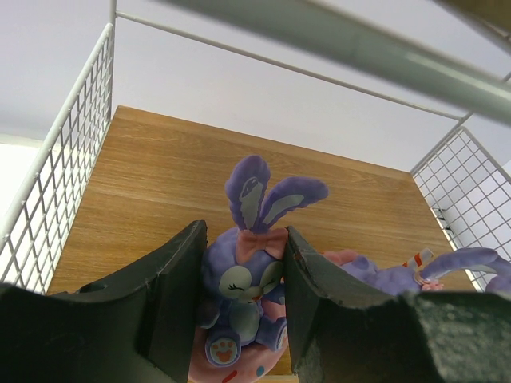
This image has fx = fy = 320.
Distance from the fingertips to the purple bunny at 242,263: 31 millimetres.
